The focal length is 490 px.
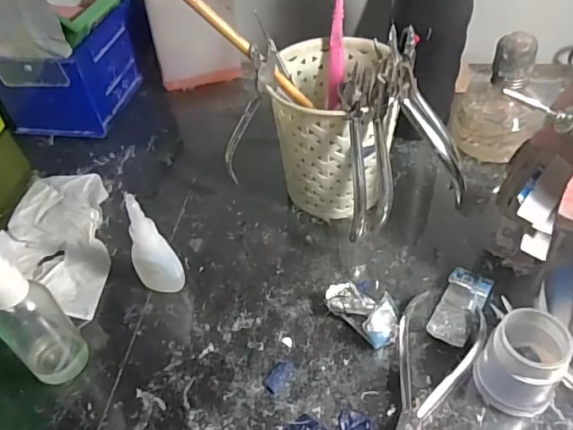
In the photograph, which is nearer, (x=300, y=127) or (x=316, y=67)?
(x=300, y=127)

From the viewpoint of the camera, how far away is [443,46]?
15.60 inches

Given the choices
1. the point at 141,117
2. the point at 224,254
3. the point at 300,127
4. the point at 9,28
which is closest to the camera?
the point at 300,127

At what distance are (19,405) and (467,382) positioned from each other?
27.7 cm

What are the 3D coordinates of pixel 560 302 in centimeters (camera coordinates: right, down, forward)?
(17.5, 5.6, 31.1)

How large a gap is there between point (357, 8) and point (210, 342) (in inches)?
16.32

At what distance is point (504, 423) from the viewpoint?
0.28 meters

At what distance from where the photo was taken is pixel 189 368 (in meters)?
0.32

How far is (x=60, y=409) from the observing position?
301 millimetres

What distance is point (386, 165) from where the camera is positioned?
1.075 feet

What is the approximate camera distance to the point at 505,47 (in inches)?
15.33

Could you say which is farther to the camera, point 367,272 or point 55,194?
point 55,194

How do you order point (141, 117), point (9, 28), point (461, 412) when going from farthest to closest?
point (141, 117) > point (9, 28) > point (461, 412)

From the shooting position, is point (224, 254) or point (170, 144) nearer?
point (224, 254)

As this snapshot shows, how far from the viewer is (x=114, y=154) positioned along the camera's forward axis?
0.47 meters

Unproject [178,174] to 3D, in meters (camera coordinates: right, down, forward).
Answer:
(-0.100, -0.037, 0.448)

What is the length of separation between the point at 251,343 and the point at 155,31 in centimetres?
35.4

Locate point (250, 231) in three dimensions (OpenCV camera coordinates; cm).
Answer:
(-3.0, 1.4, 39.4)

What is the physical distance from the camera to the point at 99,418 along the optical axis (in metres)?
0.30

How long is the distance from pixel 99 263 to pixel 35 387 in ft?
0.32

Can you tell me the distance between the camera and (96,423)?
0.29 metres

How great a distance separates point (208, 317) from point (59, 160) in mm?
252

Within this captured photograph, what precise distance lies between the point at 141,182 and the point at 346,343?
24.1 cm
